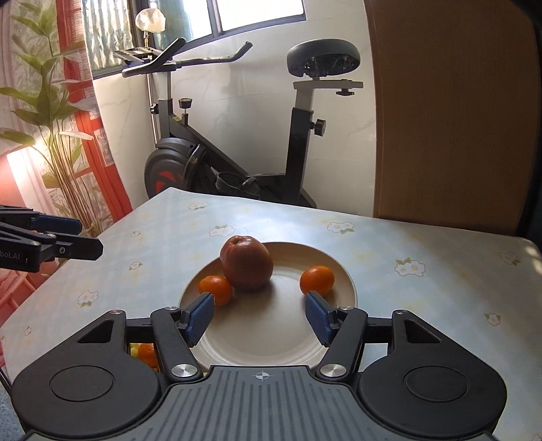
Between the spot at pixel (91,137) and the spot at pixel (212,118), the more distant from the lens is the spot at pixel (212,118).
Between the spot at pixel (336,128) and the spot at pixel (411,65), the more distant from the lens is the spot at pixel (336,128).
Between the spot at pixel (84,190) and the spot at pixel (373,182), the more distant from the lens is the spot at pixel (373,182).
